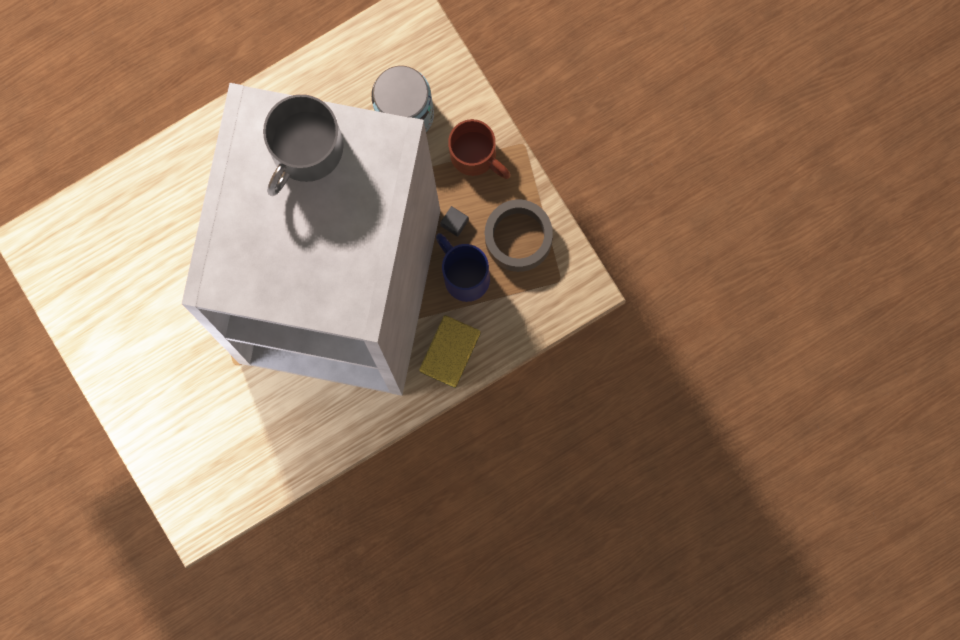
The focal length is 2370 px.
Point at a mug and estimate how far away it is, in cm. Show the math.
Pixel: (301, 140)
Edges: (299, 94), (306, 181)
Span in the image = sqrt((306 - 299)^2 + (181 - 94)^2) = 87 px
Physical span: about 10.6 cm
Depth = focal length * physical span / span in the image = 2370 * 10.6 / 87 = 288.8 cm
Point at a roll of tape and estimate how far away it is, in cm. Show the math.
Pixel: (518, 209)
Edges: (519, 200), (519, 271)
Span in the image = 271 - 200 = 71 px
Physical span: about 10.5 cm
Depth = focal length * physical span / span in the image = 2370 * 10.5 / 71 = 350.5 cm
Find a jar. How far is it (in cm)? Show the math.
Pixel: (403, 94)
Edges: (375, 82), (432, 104)
Span in the image = sqrt((432 - 375)^2 + (104 - 82)^2) = 61 px
Physical span: about 8.8 cm
Depth = focal length * physical span / span in the image = 2370 * 8.8 / 61 = 341.9 cm
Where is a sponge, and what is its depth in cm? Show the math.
Pixel: (450, 351)
Edges: (437, 379), (462, 323)
Span in the image = sqrt((462 - 437)^2 + (379 - 323)^2) = 61 px
Physical span: about 9.0 cm
Depth = focal length * physical span / span in the image = 2370 * 9.0 / 61 = 349.7 cm
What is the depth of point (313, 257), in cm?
292.0
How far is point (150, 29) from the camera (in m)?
4.250
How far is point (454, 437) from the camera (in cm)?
413.7
